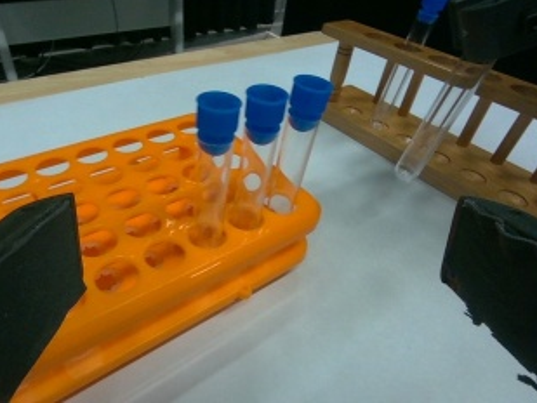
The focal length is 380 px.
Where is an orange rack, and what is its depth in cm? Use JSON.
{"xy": [162, 282], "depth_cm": 15.5}
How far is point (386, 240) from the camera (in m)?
0.251
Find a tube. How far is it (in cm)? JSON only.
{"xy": [265, 94], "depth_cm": 14.6}
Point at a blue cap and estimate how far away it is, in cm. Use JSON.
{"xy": [219, 105], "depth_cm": 13.4}
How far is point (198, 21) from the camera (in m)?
2.342
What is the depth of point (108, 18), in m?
1.618
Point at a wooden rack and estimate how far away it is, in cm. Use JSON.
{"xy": [468, 172], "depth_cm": 29.6}
